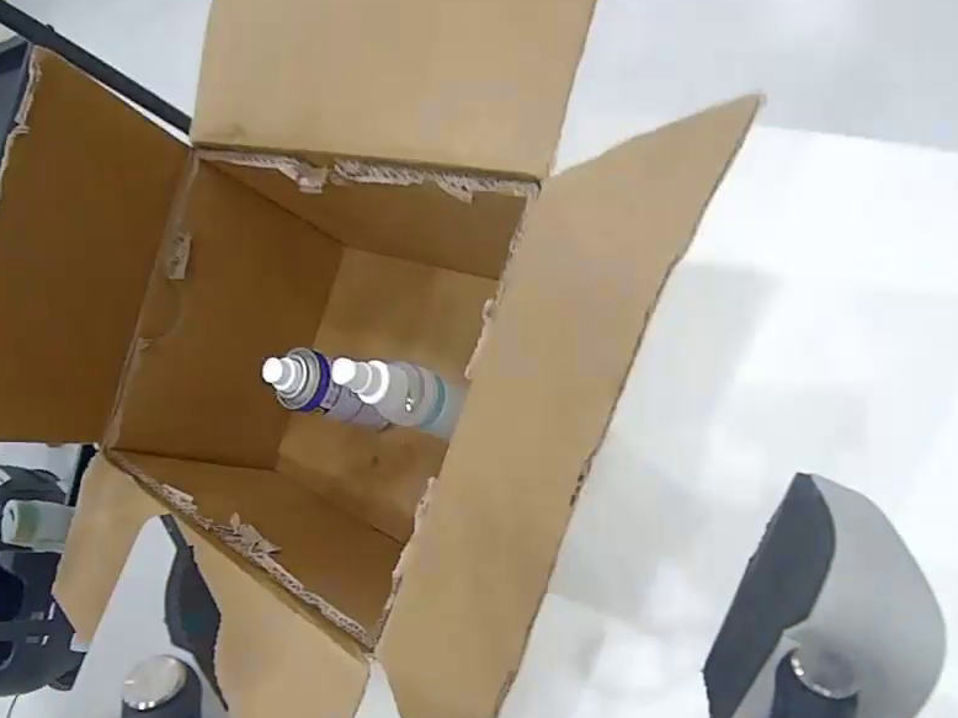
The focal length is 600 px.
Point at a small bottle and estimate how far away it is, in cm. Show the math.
Pixel: (411, 394)
Edge pixels: (387, 420), (404, 362)
Span in pixels = √((404 - 387)² + (420 - 362)²) = 60 px
True span ≈ 3.9 cm
Distance from the camera = focal length × true span / span in pixels = 600 × 3.9 / 60 = 39.0 cm
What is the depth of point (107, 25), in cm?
216.0
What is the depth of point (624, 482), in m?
0.389
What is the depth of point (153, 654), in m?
0.082
